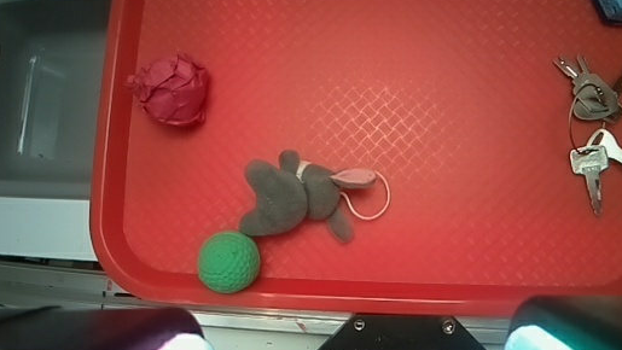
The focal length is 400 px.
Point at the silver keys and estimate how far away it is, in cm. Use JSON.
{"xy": [597, 103], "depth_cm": 28.2}
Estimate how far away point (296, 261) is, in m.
0.282
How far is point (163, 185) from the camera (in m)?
0.289
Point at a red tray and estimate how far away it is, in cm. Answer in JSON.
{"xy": [388, 258], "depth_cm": 28.1}
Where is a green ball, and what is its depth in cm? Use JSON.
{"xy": [228, 263], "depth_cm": 25.8}
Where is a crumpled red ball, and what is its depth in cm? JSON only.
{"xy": [172, 92], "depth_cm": 27.0}
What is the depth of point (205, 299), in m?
0.270
